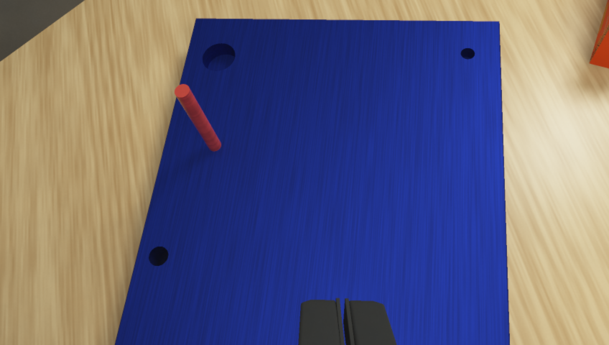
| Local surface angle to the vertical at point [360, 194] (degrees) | 90 |
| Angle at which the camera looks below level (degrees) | 64 |
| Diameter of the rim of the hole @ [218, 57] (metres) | 0.016 |
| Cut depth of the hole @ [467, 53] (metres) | 0.007 |
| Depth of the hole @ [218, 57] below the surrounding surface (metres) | 0.009 |
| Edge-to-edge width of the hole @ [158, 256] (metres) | 0.008 |
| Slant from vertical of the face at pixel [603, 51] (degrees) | 0 |
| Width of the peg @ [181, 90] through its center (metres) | 0.006 |
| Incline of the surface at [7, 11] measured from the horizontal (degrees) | 90 |
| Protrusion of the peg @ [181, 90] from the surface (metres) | 0.044 |
